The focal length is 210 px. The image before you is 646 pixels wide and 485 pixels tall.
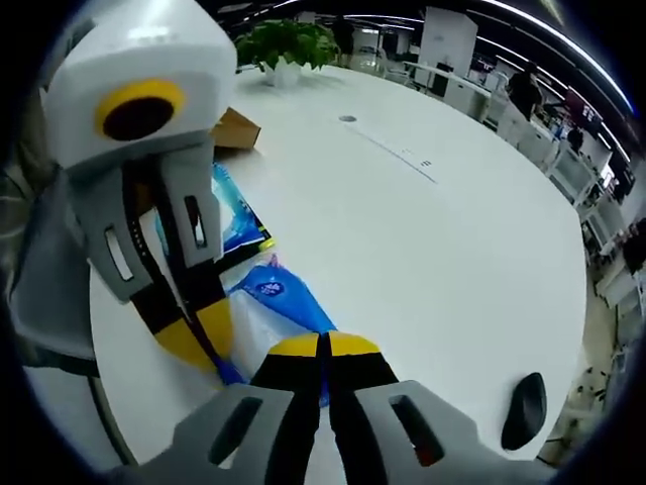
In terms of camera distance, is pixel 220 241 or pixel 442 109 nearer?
pixel 220 241

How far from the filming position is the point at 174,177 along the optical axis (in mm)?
82

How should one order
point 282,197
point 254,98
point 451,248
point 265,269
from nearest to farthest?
1. point 265,269
2. point 451,248
3. point 282,197
4. point 254,98

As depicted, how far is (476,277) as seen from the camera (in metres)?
0.206

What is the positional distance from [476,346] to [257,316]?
215 millimetres

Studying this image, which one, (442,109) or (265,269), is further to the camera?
(442,109)

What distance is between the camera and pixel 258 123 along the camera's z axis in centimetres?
41.6

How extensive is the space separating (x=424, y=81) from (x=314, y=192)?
4684mm

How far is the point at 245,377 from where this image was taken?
0.108 metres

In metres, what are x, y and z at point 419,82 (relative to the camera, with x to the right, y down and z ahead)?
(1.957, -3.219, 3.181)

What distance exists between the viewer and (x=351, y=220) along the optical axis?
250 mm

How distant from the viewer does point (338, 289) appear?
199mm

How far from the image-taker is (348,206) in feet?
0.864

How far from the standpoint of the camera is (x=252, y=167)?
31.2cm

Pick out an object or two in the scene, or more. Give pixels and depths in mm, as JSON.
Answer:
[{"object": "cardboard box", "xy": [234, 128], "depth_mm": 274}]

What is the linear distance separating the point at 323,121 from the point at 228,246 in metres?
0.364

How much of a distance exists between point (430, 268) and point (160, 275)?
0.239 m

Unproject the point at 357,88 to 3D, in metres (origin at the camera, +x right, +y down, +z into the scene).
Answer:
(0.123, -0.550, 0.632)
